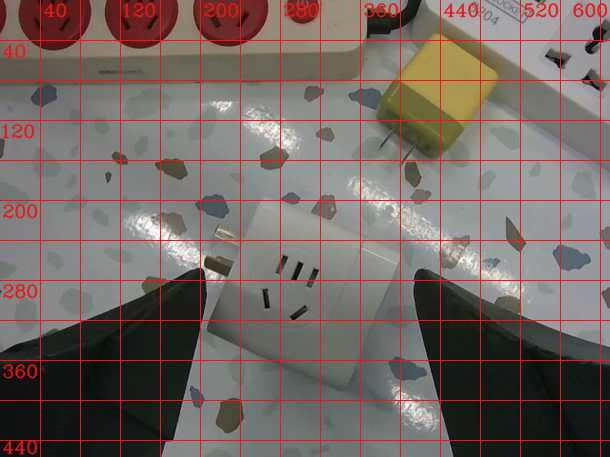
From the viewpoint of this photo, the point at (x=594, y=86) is seventeen centimetres away.
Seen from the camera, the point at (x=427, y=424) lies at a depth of nineteen centimetres.
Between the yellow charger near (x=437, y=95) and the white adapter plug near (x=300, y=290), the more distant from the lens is the yellow charger.
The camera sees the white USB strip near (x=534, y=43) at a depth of seventeen centimetres.
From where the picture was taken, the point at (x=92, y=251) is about twenty-one centimetres away.
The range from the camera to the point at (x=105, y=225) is twenty-one centimetres.
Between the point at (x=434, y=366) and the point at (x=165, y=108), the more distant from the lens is the point at (x=165, y=108).
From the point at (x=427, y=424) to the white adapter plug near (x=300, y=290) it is eleven centimetres.
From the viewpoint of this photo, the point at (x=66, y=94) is twenty-two centimetres away.
